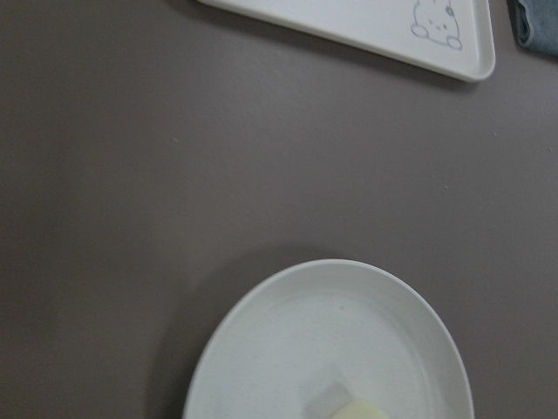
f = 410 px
closest to cam between the surface at x=376, y=59 and the surface at x=179, y=226? -> surface at x=179, y=226
Need to know if the surface at x=367, y=29 is further from the camera than the surface at x=37, y=12. (Y/N) -> Y
Need depth of the surface at x=287, y=106 from the camera. Use cm. Number only. -> 30.1
depth of the surface at x=493, y=223 relative to the surface at x=239, y=300, how much more
Use cm. Number only. -> 10.1
